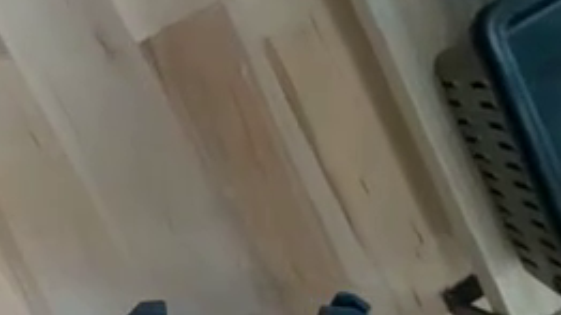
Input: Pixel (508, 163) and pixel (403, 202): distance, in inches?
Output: It's about 3.4 in.
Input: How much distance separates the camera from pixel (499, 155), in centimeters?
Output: It's about 22.7 cm away.
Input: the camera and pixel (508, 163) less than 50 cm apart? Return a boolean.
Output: true
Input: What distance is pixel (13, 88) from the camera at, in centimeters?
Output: Somewhere near 25.5 cm.
